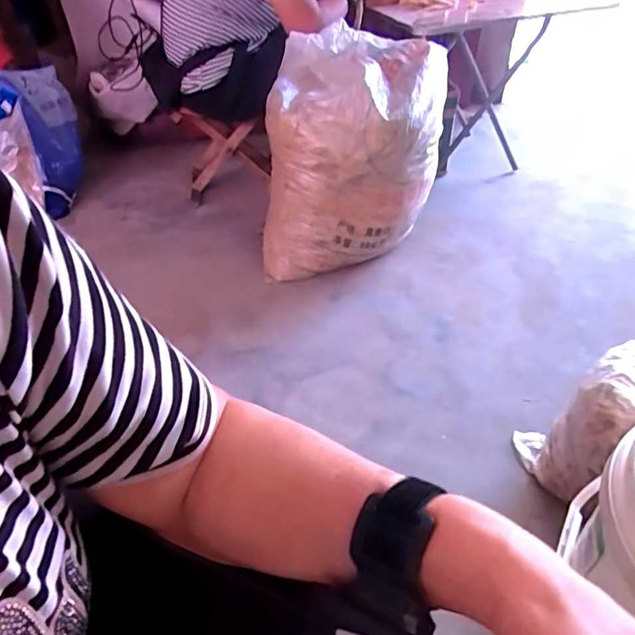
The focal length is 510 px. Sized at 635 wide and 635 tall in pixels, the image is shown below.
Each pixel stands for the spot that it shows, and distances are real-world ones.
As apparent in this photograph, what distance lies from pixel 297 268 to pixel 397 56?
498 mm

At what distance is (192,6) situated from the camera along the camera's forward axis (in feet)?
3.898

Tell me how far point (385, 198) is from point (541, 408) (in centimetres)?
53.1

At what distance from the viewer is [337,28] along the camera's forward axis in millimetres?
1095

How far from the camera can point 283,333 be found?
1114 millimetres

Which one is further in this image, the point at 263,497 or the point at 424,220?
the point at 424,220

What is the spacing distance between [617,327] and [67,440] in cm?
117.2

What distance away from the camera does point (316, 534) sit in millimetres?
264

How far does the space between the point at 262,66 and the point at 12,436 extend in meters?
1.187

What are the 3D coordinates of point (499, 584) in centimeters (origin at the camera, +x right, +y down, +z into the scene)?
(7.4, 10.8, 20.5)

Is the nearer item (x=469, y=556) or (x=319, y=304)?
(x=469, y=556)

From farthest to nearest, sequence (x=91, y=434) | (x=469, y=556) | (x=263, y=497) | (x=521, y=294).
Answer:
(x=521, y=294)
(x=263, y=497)
(x=91, y=434)
(x=469, y=556)

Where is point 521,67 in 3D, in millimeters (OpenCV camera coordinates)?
(683, -837, 1700)

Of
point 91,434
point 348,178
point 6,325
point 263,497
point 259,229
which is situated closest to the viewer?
point 6,325

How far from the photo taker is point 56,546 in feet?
0.801

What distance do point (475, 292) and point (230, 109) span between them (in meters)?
0.814

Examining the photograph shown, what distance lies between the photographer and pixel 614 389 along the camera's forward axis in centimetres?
74.5

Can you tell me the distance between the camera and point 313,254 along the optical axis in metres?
1.181

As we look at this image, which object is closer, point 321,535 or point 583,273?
point 321,535

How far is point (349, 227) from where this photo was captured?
3.694 ft

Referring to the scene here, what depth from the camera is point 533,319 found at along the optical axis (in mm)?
1151

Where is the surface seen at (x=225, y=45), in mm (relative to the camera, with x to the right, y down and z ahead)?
(-213, -631, 1178)

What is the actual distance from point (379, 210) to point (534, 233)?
53.9 centimetres
